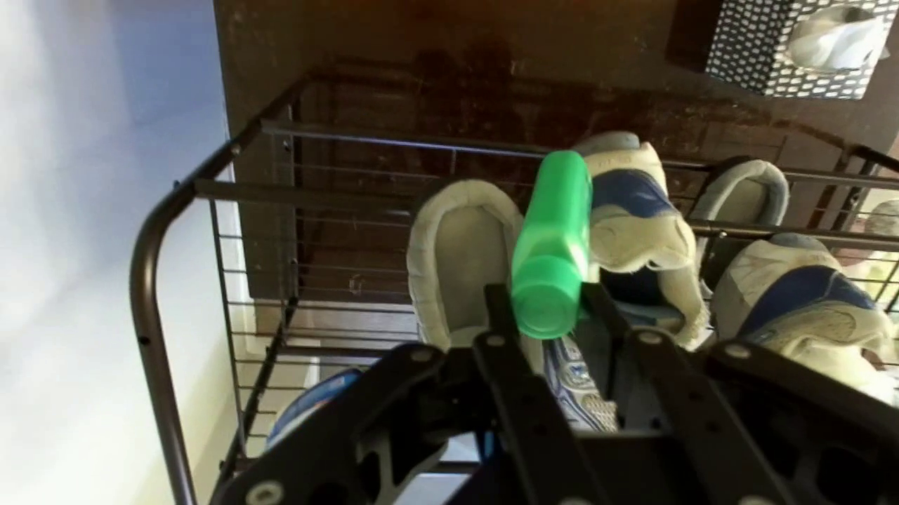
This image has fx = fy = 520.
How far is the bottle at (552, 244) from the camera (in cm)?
17.3
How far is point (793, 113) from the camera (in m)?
0.69
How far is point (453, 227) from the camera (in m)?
0.35
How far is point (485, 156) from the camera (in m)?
0.69
